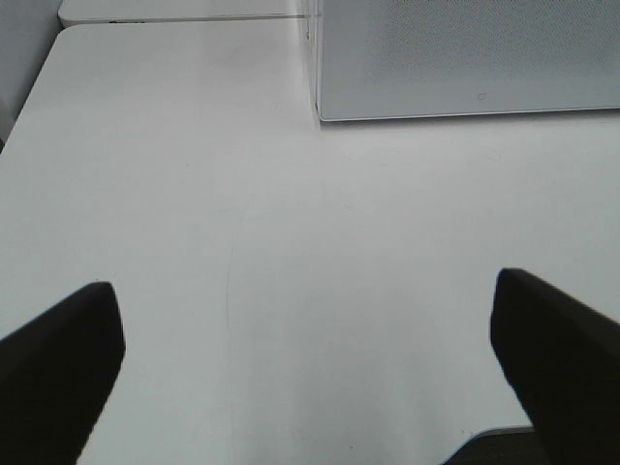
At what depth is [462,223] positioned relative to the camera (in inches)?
17.87

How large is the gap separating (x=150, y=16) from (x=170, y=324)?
1.628ft

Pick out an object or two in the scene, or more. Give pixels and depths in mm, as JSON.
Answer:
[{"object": "table", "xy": [241, 173], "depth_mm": 496}]

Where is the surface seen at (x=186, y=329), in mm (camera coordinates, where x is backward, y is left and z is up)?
(-384, 97, -95)

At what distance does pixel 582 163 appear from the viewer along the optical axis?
0.504 metres

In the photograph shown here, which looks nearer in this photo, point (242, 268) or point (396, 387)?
point (396, 387)

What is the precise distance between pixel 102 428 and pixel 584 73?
0.552 meters

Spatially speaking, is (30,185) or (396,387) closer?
(396,387)

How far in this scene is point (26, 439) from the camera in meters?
0.080

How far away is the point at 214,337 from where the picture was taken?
1.246 feet

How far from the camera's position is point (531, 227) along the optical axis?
17.73 inches

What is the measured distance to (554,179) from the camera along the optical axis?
19.25 inches

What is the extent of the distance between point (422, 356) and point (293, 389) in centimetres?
10.3

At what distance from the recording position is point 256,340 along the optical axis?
378mm

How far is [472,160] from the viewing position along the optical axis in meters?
0.508

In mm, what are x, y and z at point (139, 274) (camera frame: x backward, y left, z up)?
(-417, 146, -55)

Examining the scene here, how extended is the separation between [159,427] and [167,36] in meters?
0.518

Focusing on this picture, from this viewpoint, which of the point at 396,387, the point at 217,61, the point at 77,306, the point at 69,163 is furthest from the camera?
the point at 217,61
